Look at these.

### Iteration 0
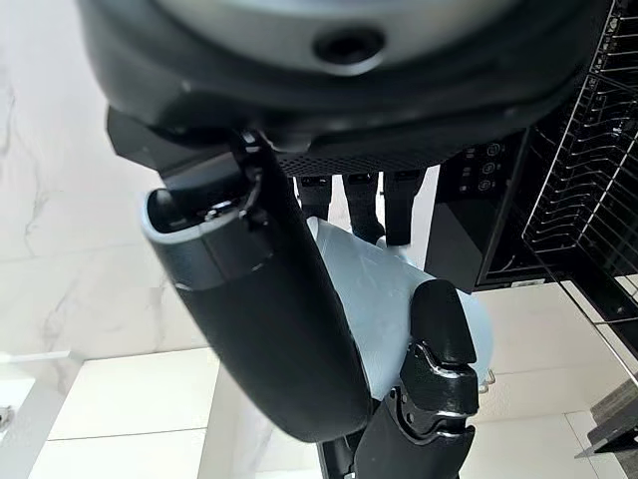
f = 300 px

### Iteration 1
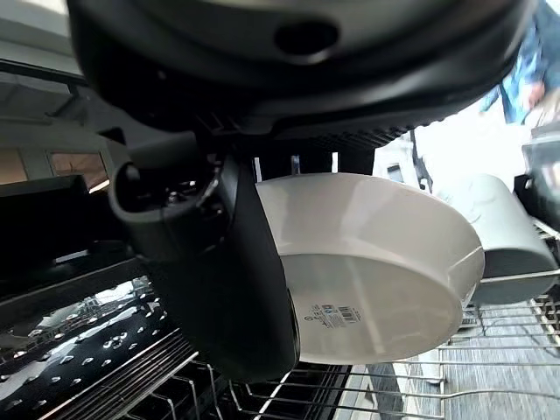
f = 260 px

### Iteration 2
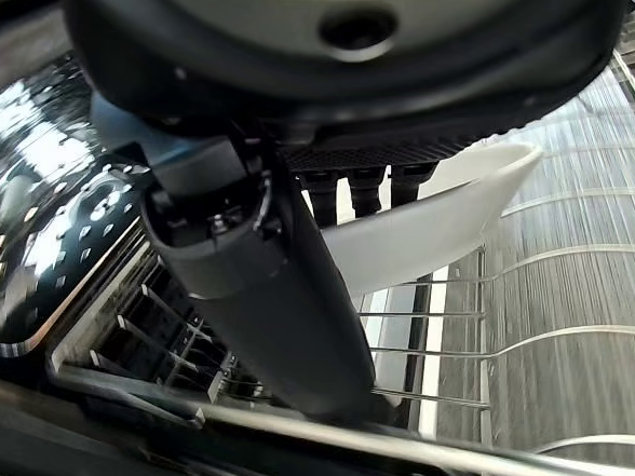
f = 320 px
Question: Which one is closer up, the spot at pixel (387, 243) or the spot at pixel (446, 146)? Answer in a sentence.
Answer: Of the spot at pixel (446, 146) and the spot at pixel (387, 243), the one nearer the lens is the spot at pixel (446, 146).

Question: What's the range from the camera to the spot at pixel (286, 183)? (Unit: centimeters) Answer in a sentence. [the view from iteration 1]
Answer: Looking through the camera, the spot at pixel (286, 183) is about 11.2 cm away.

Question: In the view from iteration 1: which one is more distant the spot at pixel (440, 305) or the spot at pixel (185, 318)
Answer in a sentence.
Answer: Of the spot at pixel (440, 305) and the spot at pixel (185, 318), the one farther from the camera is the spot at pixel (440, 305).

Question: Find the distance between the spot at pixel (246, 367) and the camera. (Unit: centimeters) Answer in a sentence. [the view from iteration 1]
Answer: The estimated depth of the spot at pixel (246, 367) from the camera is 8.3 cm.

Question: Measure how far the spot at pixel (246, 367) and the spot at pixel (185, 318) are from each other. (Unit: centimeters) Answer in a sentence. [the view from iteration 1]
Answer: The straight-line distance between the spot at pixel (246, 367) and the spot at pixel (185, 318) is 2.7 cm.

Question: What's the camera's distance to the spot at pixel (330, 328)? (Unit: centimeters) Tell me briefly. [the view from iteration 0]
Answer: The depth of the spot at pixel (330, 328) is 7.4 cm.

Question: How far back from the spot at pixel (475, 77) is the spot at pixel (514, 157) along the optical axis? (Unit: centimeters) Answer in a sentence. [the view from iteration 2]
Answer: Seen from the camera, the spot at pixel (514, 157) lies further off than the spot at pixel (475, 77) by about 9.4 cm.

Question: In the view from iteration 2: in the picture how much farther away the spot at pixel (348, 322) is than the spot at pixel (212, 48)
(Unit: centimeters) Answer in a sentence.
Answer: The offset in depth of the spot at pixel (348, 322) relative to the spot at pixel (212, 48) is 3.4 cm.

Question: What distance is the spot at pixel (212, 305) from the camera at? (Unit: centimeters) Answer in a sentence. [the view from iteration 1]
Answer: The estimated depth of the spot at pixel (212, 305) from the camera is 6.9 cm.

